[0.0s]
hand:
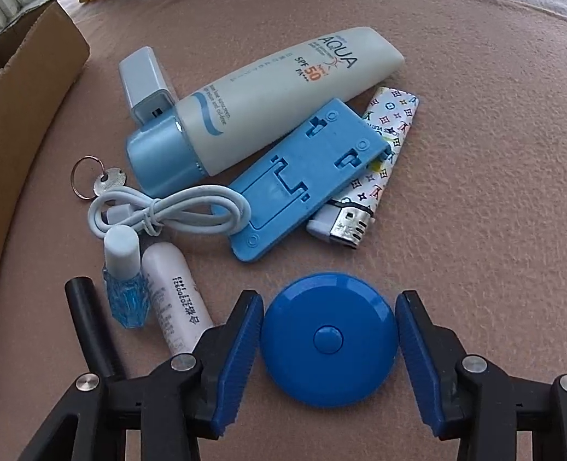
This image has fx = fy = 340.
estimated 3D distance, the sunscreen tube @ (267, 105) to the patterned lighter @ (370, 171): 5.3 cm
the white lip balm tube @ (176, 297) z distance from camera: 12.4 cm
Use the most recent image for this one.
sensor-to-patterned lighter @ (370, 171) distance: 13.4 cm
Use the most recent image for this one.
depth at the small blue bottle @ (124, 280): 11.6 cm
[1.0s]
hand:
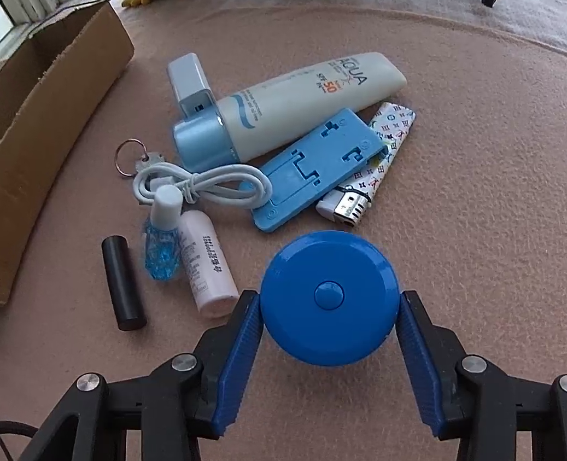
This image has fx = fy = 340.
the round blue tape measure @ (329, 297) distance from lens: 10.9 cm
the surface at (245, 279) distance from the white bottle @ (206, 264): 2.4 cm
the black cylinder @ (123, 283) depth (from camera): 16.2 cm
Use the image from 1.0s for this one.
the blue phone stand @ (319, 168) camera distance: 16.9 cm
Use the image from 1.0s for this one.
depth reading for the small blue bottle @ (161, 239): 15.0 cm
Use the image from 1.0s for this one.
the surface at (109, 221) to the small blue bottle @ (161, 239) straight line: 7.4 cm
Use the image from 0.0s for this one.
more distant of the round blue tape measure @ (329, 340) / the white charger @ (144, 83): the white charger
